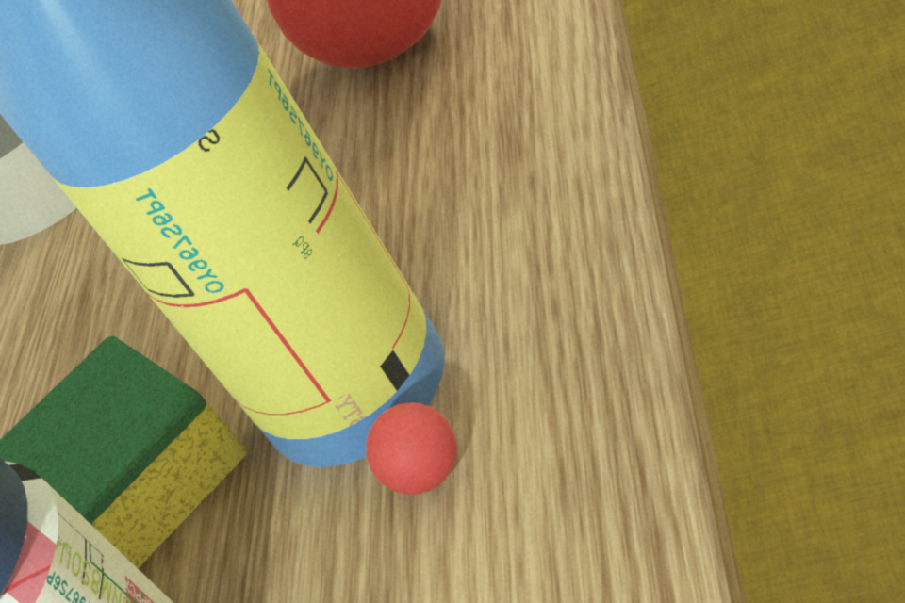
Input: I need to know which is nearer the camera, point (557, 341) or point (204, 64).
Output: Point (204, 64).
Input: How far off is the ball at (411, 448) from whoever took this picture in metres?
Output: About 0.357 m.
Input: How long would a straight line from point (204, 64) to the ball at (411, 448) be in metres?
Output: About 0.121 m.
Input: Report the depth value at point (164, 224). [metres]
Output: About 0.327 m.
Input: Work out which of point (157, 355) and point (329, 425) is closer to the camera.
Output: Point (329, 425).
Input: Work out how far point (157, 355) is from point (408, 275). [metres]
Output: About 0.103 m.
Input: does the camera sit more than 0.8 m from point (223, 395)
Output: No.
